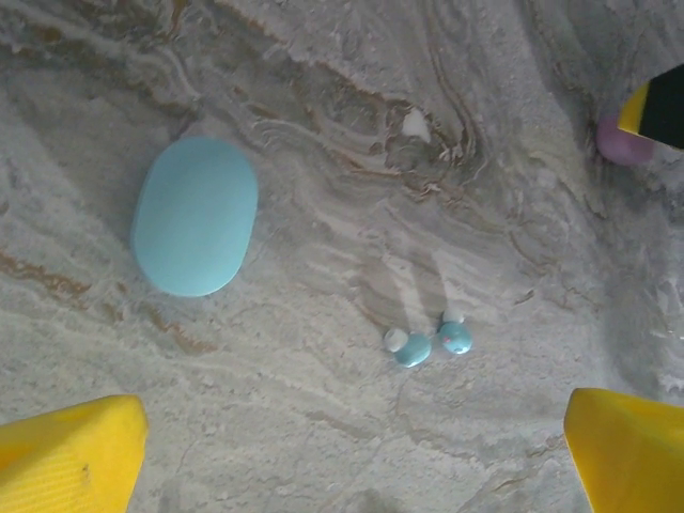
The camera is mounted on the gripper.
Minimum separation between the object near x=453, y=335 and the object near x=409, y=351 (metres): 0.017
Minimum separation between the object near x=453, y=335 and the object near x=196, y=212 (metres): 0.134
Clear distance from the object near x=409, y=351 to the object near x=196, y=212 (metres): 0.097
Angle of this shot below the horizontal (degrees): 58
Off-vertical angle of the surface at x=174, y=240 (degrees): 86
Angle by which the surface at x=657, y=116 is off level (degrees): 84
